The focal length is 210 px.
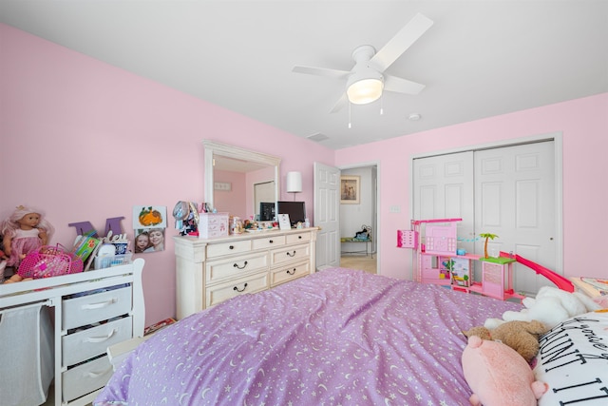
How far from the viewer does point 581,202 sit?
2.36 m

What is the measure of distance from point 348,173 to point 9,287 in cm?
562

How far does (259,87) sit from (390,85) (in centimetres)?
123

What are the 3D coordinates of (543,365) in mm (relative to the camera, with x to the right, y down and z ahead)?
(748, 507, 669)

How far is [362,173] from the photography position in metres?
5.84

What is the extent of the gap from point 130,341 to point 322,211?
2981 millimetres

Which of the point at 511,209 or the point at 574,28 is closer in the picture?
the point at 574,28

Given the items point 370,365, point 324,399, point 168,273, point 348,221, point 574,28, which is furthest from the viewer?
point 348,221

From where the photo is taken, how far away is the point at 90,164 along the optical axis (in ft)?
5.73

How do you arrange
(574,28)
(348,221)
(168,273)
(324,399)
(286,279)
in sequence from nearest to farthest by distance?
(324,399), (574,28), (168,273), (286,279), (348,221)

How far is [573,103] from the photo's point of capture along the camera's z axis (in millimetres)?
2383

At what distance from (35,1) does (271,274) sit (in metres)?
2.67

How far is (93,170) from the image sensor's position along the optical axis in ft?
5.76

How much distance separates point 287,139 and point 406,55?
202 cm

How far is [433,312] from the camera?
1.20 metres

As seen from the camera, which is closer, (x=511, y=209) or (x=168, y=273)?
(x=168, y=273)

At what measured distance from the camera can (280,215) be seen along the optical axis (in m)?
2.88

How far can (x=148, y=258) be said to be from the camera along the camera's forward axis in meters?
2.02

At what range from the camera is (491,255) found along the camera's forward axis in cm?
267

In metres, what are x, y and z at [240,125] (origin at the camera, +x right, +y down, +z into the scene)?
(-0.82, -1.01, 2.77)

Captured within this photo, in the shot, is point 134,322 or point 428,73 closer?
point 134,322

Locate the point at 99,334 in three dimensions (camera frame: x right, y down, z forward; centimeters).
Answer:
(-137, 88, 144)

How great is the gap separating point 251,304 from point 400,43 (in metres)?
1.77
